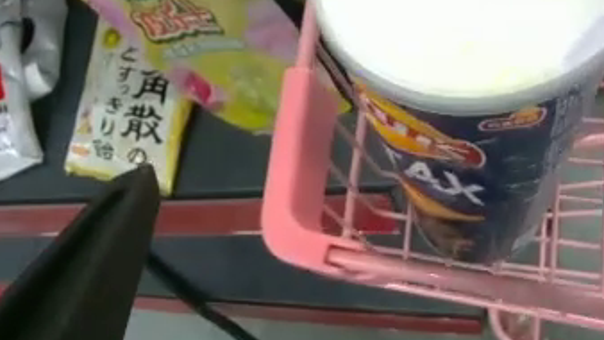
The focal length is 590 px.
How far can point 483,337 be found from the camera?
842mm

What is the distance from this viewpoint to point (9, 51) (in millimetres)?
622

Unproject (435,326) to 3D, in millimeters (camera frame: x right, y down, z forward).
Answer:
(190, 225, 812)

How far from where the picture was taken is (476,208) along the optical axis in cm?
17.0

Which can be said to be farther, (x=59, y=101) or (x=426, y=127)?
(x=59, y=101)

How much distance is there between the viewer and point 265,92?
17.30 inches

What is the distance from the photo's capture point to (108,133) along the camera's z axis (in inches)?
21.74

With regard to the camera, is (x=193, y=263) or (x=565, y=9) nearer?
(x=565, y=9)

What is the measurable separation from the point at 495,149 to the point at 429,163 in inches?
0.76

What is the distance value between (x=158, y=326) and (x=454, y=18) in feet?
3.556

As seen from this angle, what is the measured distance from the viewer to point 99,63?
0.580 meters

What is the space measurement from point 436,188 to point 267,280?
0.792 metres

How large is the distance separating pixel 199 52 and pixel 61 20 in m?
0.318

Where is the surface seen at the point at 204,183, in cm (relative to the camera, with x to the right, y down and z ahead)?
(-8.5, 1.3, 51.9)

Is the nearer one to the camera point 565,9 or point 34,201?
point 565,9

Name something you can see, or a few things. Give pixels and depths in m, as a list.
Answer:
- can (481, 9): 0.112 m

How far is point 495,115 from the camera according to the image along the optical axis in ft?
0.370

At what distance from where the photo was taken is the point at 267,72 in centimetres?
42.0
